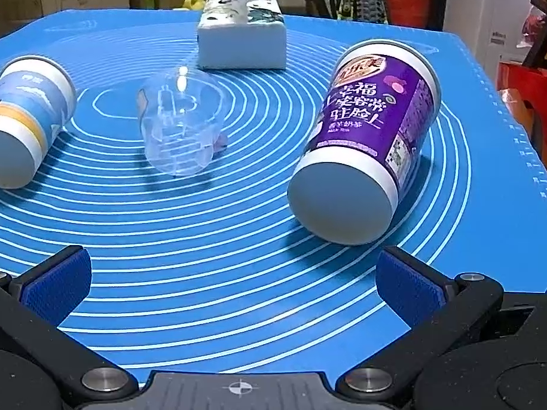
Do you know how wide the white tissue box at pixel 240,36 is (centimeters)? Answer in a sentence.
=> A grasp on the white tissue box at pixel 240,36 requires a jaw opening of about 8.8 cm.
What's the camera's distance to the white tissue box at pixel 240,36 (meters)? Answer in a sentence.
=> The distance between the lens and the white tissue box at pixel 240,36 is 0.437 m.
